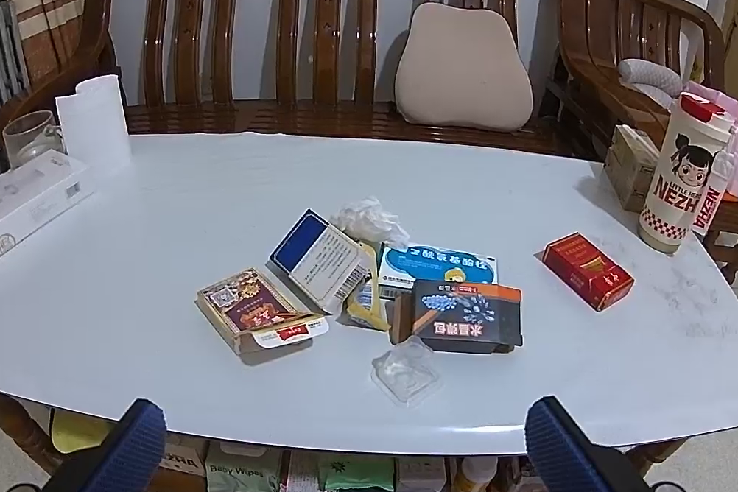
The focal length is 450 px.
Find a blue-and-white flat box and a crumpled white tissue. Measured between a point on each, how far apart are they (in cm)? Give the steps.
Blue-and-white flat box: pixel (437, 266), depth ≈ 39.9 cm
Crumpled white tissue: pixel (367, 218), depth ≈ 39.0 cm
Offset in the image plane ≈ 7.6 cm
Depth offset = 39.9 - 39.0 = 0.9 cm
Distance = sqrt(offset in the image plane^2 + depth offset^2) = sqrt(7.6^2 + 0.9^2) = 7.7 cm
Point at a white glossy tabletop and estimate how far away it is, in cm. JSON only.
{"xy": [172, 251], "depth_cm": 44.0}
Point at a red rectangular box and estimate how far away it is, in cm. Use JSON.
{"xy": [588, 271], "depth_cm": 39.7}
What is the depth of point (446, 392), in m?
0.325
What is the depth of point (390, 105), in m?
1.350
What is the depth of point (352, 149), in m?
0.615
